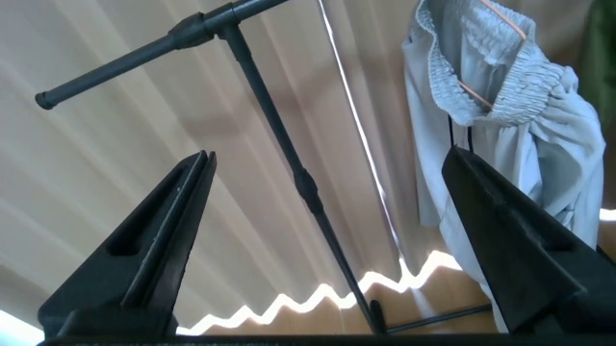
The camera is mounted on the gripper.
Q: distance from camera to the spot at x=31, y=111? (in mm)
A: ~740 mm
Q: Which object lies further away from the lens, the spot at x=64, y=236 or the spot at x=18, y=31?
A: the spot at x=64, y=236
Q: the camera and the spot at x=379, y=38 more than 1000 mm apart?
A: no
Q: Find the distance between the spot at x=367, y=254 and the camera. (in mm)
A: ~1168 mm
